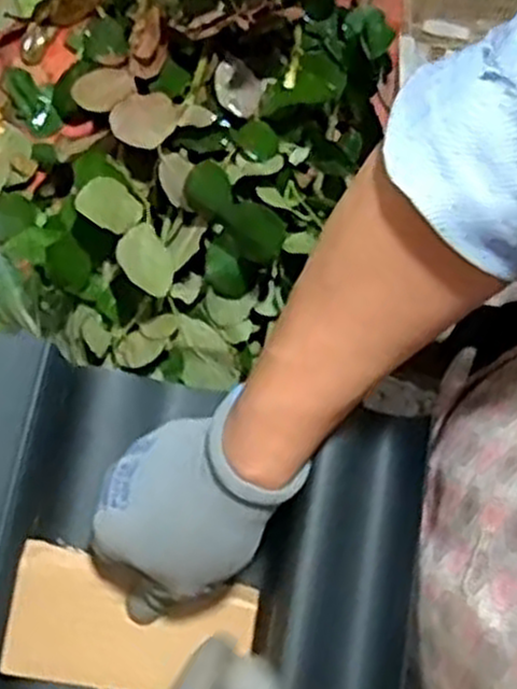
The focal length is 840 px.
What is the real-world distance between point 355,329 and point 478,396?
0.104 metres

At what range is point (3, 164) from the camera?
0.623 m

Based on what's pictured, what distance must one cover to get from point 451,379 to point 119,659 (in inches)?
10.22

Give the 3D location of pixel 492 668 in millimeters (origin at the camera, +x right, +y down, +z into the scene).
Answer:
(88, 121, 334)

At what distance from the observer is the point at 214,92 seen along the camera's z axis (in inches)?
22.44

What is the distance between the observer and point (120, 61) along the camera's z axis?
57.9 centimetres

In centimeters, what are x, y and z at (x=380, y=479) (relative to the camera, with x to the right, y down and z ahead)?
(6.9, 7.6, 48.9)

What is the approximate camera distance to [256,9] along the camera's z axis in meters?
0.559

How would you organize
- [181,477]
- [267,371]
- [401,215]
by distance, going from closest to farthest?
[401,215]
[267,371]
[181,477]

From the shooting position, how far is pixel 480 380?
453mm

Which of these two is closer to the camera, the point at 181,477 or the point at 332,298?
the point at 332,298

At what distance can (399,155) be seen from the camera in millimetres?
323

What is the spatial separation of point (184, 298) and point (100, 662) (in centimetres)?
21.8

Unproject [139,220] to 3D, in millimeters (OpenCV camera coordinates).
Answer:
(-77, -81, 534)

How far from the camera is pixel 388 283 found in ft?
1.158

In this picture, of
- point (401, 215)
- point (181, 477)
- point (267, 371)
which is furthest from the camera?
point (181, 477)

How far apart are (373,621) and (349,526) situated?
0.052 metres

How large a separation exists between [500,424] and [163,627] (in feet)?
0.769

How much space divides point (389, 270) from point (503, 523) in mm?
111

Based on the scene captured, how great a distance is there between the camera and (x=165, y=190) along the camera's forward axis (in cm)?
53.2

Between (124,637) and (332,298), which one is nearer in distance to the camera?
(332,298)

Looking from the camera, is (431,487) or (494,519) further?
(431,487)

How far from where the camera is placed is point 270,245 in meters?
0.491
